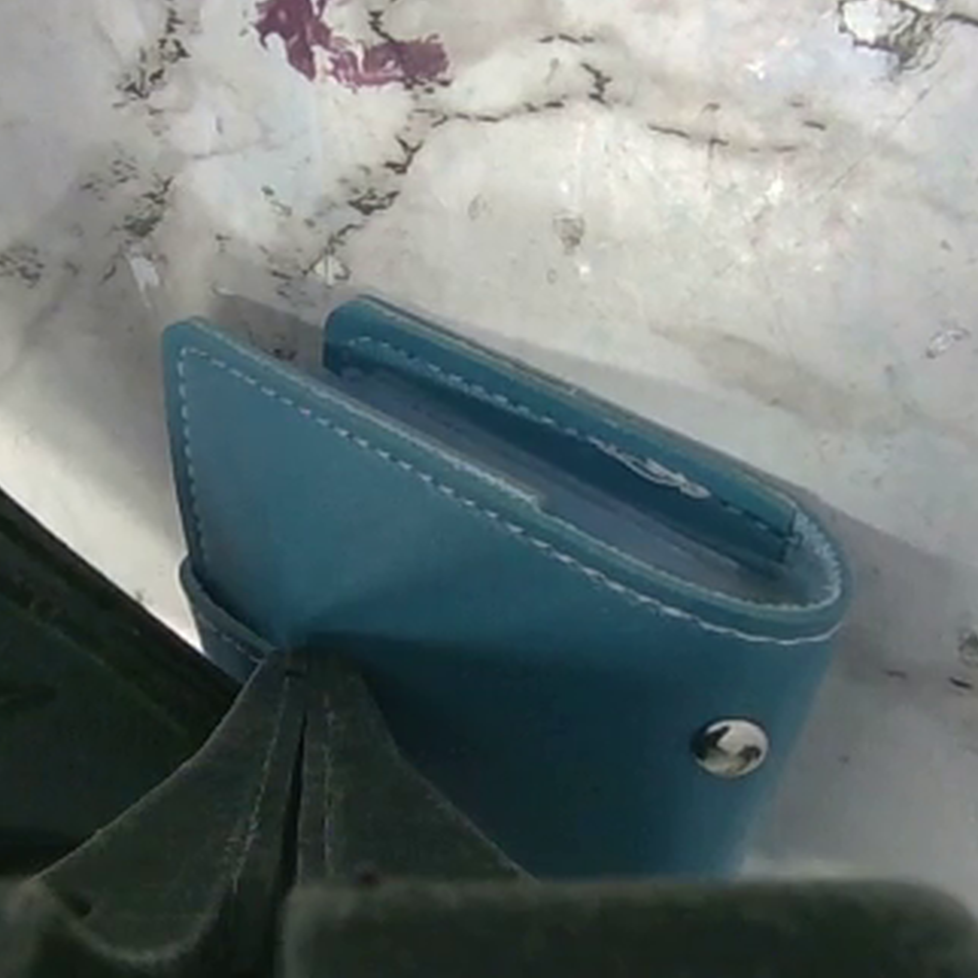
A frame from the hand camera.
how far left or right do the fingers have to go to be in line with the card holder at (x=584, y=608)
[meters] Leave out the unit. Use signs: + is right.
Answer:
0.026
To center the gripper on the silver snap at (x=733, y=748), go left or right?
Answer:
right
